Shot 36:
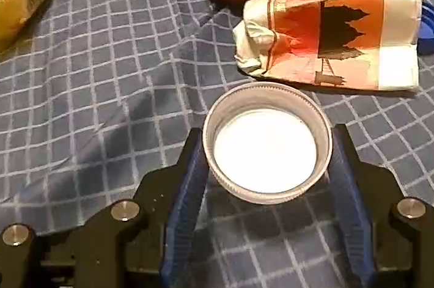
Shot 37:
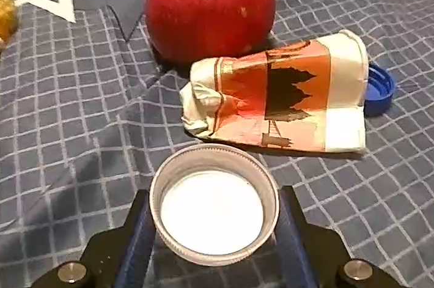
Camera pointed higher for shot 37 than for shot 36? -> yes
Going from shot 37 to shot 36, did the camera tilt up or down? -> down
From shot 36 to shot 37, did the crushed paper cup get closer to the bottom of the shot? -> yes
